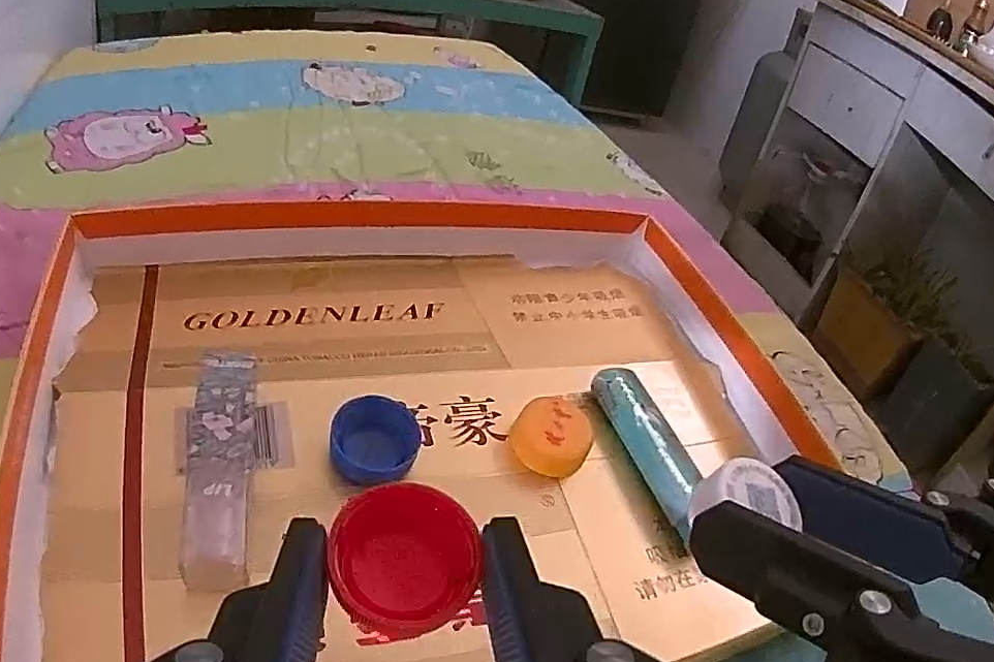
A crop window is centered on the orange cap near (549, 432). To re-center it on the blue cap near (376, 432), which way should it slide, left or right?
Left

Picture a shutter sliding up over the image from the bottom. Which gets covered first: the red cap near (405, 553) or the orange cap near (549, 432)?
The red cap

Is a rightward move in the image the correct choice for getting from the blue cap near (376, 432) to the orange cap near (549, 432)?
Yes

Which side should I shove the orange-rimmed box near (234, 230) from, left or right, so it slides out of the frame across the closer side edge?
Right

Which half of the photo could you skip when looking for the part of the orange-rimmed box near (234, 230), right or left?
Right

